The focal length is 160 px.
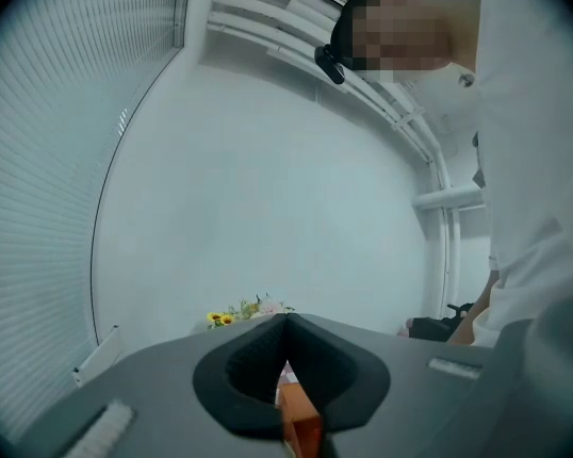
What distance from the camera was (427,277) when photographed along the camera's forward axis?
1.73 meters

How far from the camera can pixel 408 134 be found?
1.42 m

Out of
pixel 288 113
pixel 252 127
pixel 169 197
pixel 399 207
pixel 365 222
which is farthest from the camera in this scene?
pixel 399 207

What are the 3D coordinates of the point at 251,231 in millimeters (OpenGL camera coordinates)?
(-195, -15, -895)

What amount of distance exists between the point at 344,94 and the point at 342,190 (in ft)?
3.91

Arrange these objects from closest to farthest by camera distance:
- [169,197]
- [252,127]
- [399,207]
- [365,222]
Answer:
[169,197] < [252,127] < [365,222] < [399,207]

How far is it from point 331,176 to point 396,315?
1634mm

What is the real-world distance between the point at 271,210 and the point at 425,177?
7.466 feet

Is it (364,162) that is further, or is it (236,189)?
(364,162)

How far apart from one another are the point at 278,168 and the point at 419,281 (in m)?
2.19

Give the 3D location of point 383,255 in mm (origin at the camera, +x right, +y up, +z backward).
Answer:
(925, -244, -1375)

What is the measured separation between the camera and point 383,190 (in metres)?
1.47

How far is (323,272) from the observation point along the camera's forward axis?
1070 millimetres

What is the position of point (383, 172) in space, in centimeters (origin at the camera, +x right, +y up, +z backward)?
(103.0, 61.3, -150.7)

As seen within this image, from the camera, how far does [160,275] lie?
2.158 ft

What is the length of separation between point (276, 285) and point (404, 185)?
1.90m

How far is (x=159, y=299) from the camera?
0.65m

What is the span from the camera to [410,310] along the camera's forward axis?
5.158 ft

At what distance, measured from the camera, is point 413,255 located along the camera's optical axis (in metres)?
1.65

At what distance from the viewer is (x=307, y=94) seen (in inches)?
46.50

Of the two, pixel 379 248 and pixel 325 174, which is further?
pixel 379 248

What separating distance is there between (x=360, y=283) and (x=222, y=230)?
112.1cm

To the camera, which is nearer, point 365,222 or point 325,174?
point 325,174
